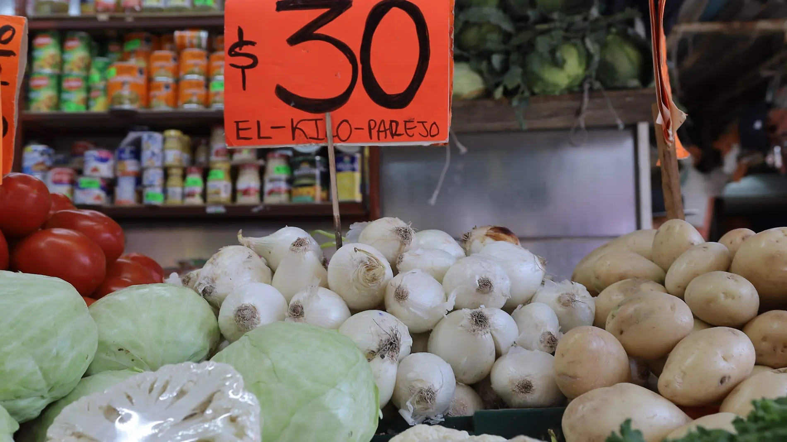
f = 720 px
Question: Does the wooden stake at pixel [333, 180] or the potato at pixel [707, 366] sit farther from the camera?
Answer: The wooden stake.

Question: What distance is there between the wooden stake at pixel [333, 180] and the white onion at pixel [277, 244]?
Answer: 0.11 meters.

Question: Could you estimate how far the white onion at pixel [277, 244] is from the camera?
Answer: 0.84 meters.

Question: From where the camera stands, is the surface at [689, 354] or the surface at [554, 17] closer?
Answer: The surface at [689, 354].

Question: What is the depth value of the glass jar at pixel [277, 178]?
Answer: 1.77 meters.

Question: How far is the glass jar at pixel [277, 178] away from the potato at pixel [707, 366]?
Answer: 1.30 meters.

